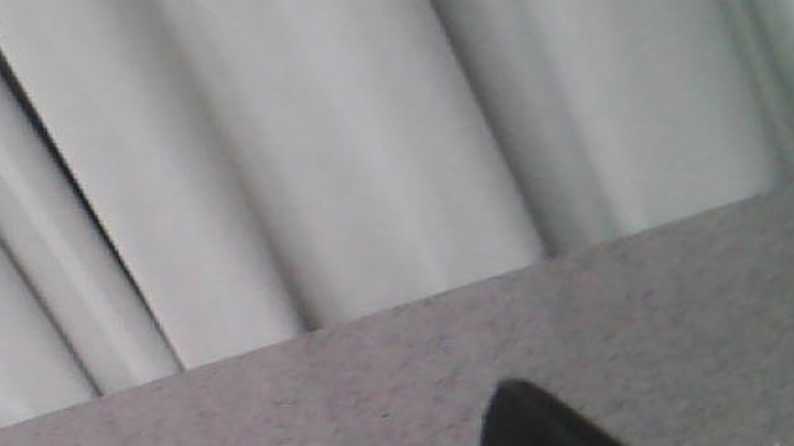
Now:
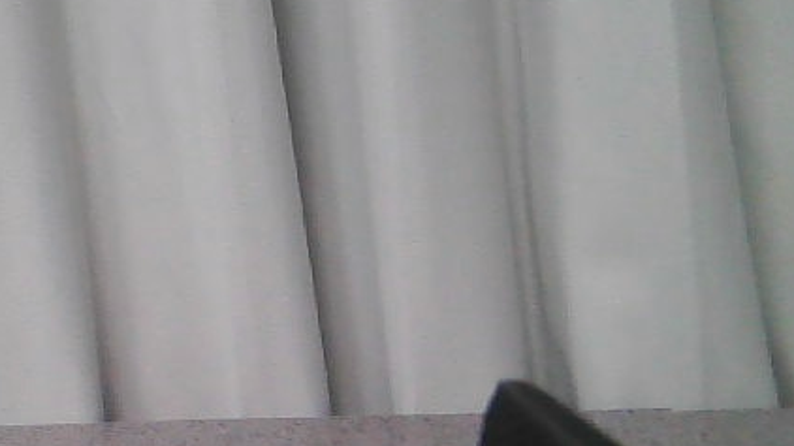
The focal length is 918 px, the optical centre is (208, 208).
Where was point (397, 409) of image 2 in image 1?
[624, 227]
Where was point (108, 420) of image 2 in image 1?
[309, 330]
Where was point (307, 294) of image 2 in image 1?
[481, 140]
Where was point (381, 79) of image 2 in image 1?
out of view
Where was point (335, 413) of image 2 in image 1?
[553, 253]
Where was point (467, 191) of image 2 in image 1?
out of view
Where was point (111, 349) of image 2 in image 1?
[288, 257]
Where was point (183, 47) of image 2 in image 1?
out of view
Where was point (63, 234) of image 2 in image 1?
[197, 161]
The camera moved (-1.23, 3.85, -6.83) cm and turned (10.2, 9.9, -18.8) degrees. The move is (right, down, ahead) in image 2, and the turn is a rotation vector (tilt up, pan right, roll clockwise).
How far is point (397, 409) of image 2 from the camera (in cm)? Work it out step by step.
Match in image 1: (624, 227)
Lens distortion: small
Corrected for the turn = (624, 227) rotated by (-10.2, -9.9, 18.8) degrees = (404, 490)
Parallax in y = 490 − 409 = 81 px
Pixels from centre = 490 − 208 = 282 px
Depth = (focal length × move down − pixels from centre × move ahead) ÷ parallax = (918 × 3.85 − 282 × (-6.83)) ÷ 81 = (3534.3 − (-1926.06)) ÷ 81 = 5460.36 ÷ 81 = 67.4 cm
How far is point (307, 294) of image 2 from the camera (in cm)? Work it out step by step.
Match in image 1: (481, 140)
Lens distortion: small
Corrected for the turn = (481, 140) rotated by (-10.2, -9.9, 18.8) degrees = (300, 365)
Parallax in y = 365 − 294 = 71 px
Pixels from centre = 365 − 208 = 157 px
Depth = (focal length × move down − pixels from centre × move ahead) ÷ parallax = (918 × 3.85 − 157 × (-6.83)) ÷ 71 = (3534.3 − (-1072.31)) ÷ 71 = 4606.61 ÷ 71 = 64.9 cm
